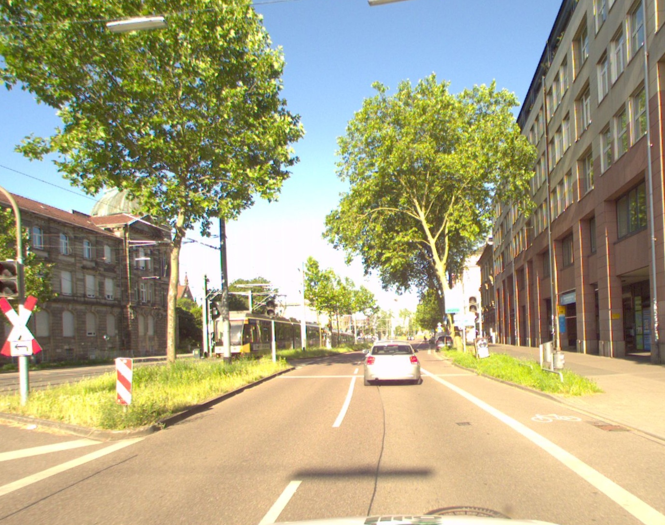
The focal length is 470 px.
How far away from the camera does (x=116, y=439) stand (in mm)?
7576

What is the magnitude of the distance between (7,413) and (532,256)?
1397 inches

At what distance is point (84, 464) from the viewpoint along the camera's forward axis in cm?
614

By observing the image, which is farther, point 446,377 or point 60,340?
point 60,340

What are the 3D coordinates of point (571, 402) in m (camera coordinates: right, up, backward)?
(5.21, -2.96, -9.36)

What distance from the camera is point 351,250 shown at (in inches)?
1295

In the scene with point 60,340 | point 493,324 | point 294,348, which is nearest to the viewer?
point 294,348

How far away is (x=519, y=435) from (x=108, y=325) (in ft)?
212

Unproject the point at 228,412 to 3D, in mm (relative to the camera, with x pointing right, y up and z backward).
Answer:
(-2079, -3062, -9779)

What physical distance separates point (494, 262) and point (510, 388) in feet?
166

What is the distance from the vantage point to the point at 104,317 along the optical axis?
62405mm

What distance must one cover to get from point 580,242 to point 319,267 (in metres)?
23.3

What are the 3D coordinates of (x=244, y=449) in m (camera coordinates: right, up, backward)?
(-1.19, -2.59, -6.54)

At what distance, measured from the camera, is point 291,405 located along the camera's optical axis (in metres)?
10.6

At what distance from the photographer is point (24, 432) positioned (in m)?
8.46

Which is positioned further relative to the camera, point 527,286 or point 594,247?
point 527,286

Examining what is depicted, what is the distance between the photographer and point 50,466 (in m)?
6.12

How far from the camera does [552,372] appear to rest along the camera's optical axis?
12263 mm

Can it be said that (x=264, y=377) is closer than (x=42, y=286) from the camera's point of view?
Yes

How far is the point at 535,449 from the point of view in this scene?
5807 millimetres

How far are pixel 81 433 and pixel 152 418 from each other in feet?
3.38

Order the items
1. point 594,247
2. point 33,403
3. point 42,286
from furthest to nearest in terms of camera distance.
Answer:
point 42,286
point 594,247
point 33,403

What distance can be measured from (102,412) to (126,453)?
7.04ft
